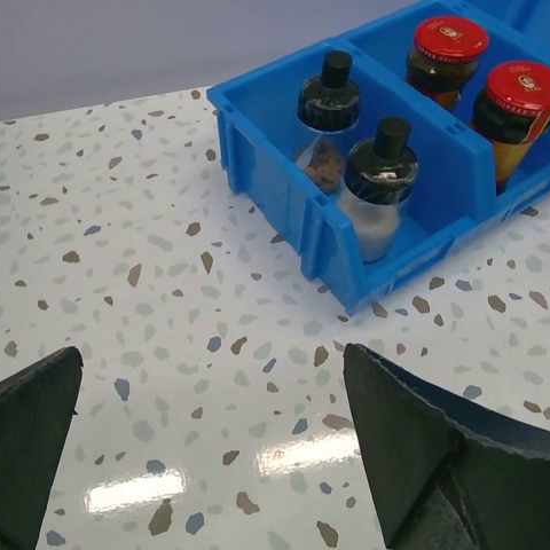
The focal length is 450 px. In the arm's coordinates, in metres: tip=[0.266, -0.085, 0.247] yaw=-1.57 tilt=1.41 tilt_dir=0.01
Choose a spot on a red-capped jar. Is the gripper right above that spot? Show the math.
Red-capped jar: at (450, 42)
Spot straight below the gripper: (241, 474)
Offset right in the image ≈ 0.200 m
Offset up in the image ≈ 0.338 m
Image right, in the arm's axes = (cos(yaw), sin(yaw)) = (cos(-1.57), sin(-1.57)) = (0.001, -1.000)
Image up, in the arm's axes = (-sin(yaw), cos(yaw)) = (1.000, 0.001)
Move = offset right × image right + offset up × image up = 0.200 × (0.001, -1.000) + 0.338 × (1.000, 0.001) = (0.338, -0.200) m
Target = tip + move = (0.266, -0.085) + (0.338, -0.200) = (0.604, -0.285) m
Length of the move = √(0.338² + (-0.200)²) = 0.393 m
Lined up (within 0.02 m)? 0.393 ≥ 0.02, so no
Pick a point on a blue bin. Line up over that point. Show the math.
Blue bin: at (455, 203)
Spot straight below the gripper: (241, 474)
Offset right in the image ≈ 0.201 m
Offset up in the image ≈ 0.218 m
Image right, in the arm's axes = (cos(yaw), sin(yaw)) = (cos(-1.57), sin(-1.57)) = (0.001, -1.000)
Image up, in the arm's axes = (-sin(yaw), cos(yaw)) = (1.000, 0.001)
Move = offset right × image right + offset up × image up = 0.201 × (0.001, -1.000) + 0.218 × (1.000, 0.001) = (0.218, -0.201) m
Target = tip + move = (0.266, -0.085) + (0.218, -0.201) = (0.484, -0.286) m
Length of the move = √(0.218² + (-0.201)²) = 0.297 m
Lined up to begin with (within 0.02 m)? 0.297 ≥ 0.02, so no
